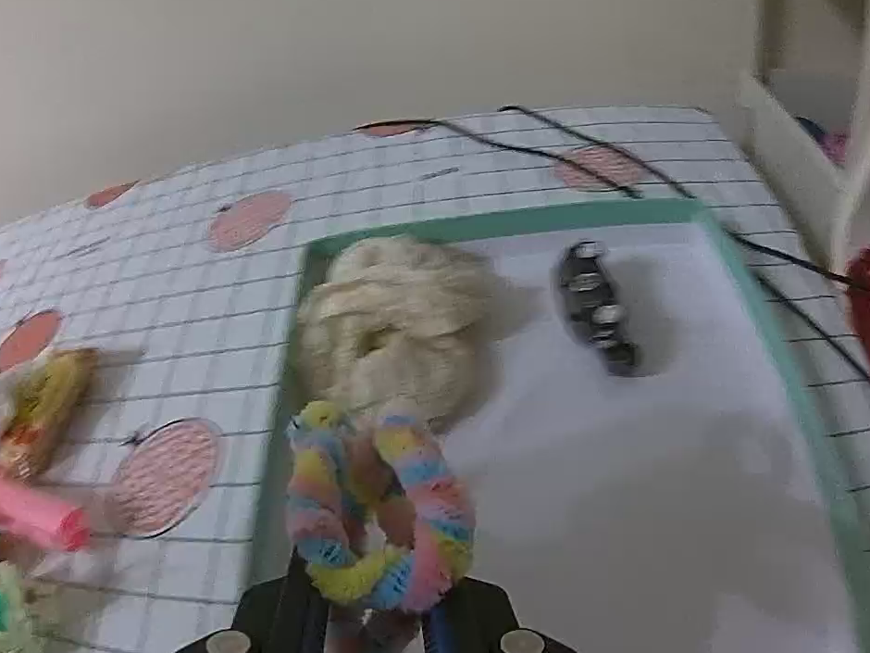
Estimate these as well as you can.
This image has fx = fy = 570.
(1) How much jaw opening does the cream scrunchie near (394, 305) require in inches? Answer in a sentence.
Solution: The span of the cream scrunchie near (394, 305) from edge to edge is 3 in.
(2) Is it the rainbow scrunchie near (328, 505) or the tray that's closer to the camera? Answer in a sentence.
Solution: Of the rainbow scrunchie near (328, 505) and the tray, the lower depth value goes to the rainbow scrunchie.
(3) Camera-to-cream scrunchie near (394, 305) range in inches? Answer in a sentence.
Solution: The cream scrunchie near (394, 305) lies at roughly 11 in from the camera.
